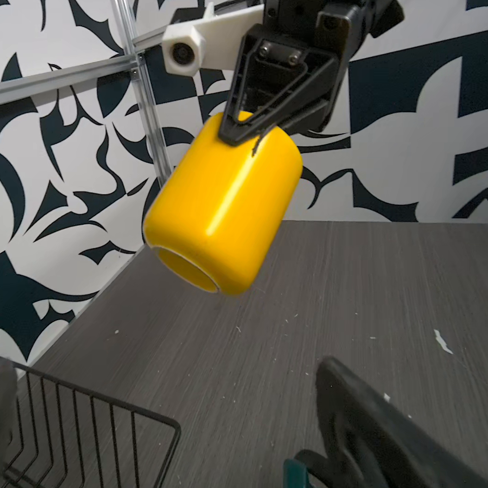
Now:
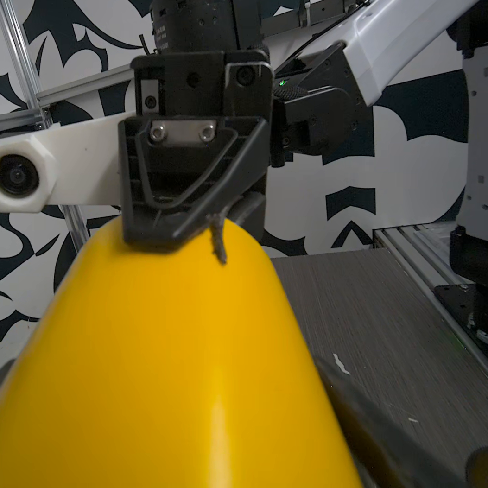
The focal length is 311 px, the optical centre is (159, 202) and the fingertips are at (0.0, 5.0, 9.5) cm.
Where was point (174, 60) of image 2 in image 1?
out of view
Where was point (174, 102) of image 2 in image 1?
[284, 23]
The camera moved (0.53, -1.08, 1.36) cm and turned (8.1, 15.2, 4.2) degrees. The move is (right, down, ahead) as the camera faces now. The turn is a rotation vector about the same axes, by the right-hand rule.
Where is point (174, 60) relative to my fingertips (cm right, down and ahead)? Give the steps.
In image 1: out of view, so can't triangulate
Depth by eye ≈ 14.8 cm
Right of the camera ≈ 0.7 cm
Down from the camera ≈ -6.3 cm
Offset = (right, down, depth) − fingertips = (0.7, -6.3, 14.8) − (0.0, 5.0, 9.5) = (0.7, -11.3, 5.3) cm
Is that point where the fingertips would close? no
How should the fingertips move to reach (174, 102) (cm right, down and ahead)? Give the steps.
In image 1: (284, 23)
Lens distortion: small, but non-square pixels can throw off triangulation
Depth by eye ≈ 15.1 cm
Right of the camera ≈ 0.7 cm
Down from the camera ≈ -4.6 cm
Offset = (right, down, depth) − fingertips = (0.7, -4.6, 15.1) − (0.0, 5.0, 9.5) = (0.7, -9.6, 5.6) cm
Is that point where the fingertips would close? no
